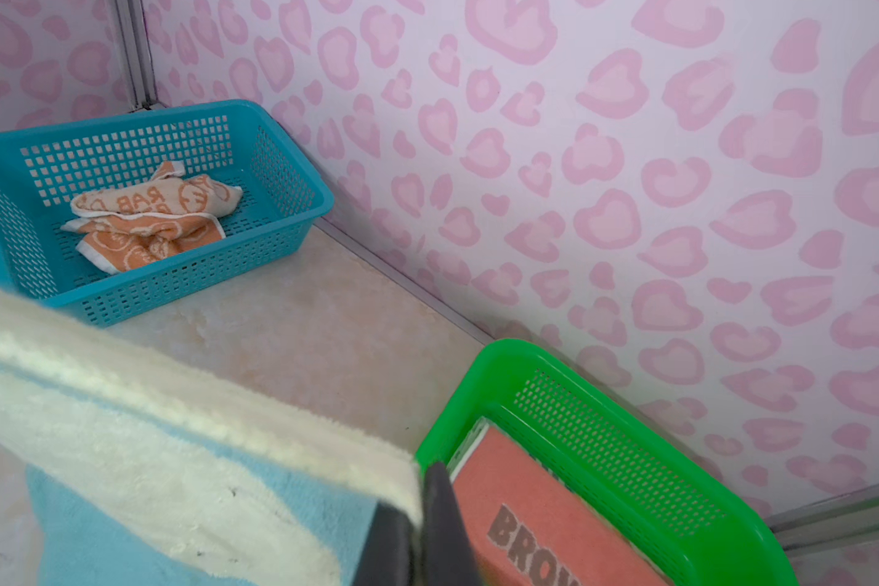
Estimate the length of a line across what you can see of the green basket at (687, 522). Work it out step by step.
Real span ≈ 38.0 cm
Opposite edges: (454, 393), (796, 579)
Span in the image = √((796 − 454)² + (579 − 393)²) = 389 px
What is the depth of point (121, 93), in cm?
75.9
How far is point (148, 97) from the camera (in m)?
0.78
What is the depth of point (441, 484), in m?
0.09
